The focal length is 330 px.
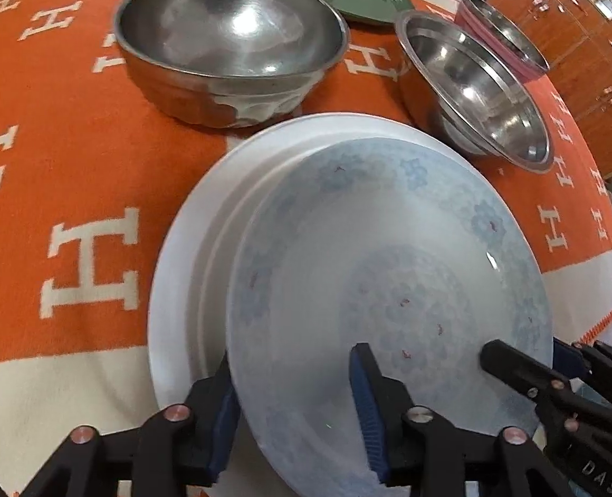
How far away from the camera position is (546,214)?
0.791 feet

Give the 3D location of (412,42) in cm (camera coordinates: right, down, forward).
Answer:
(8.1, -15.6, 20.1)

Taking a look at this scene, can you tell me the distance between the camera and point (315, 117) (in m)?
0.16

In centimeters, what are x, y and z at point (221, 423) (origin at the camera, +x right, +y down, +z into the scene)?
(-2.2, 4.5, 7.3)

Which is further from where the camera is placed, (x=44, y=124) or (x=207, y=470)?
(x=44, y=124)

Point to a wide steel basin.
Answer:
(477, 88)

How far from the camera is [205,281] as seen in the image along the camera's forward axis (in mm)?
114

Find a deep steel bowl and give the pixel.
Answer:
(235,40)

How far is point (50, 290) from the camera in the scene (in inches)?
4.24

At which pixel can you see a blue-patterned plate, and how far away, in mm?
(393, 251), 154 mm

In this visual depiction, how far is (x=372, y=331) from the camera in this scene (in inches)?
5.47

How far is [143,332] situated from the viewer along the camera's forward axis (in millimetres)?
117

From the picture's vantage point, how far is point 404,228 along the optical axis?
15.9 cm

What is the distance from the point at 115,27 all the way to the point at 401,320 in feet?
0.61

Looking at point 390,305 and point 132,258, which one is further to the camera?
point 390,305

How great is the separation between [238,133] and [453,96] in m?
0.19

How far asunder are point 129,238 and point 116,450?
0.302 ft

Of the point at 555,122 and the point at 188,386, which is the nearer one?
the point at 188,386

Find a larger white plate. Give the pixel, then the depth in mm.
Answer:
[182, 283], 110 mm

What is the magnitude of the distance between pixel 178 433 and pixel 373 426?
51 millimetres

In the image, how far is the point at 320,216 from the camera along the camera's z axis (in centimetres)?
14.1
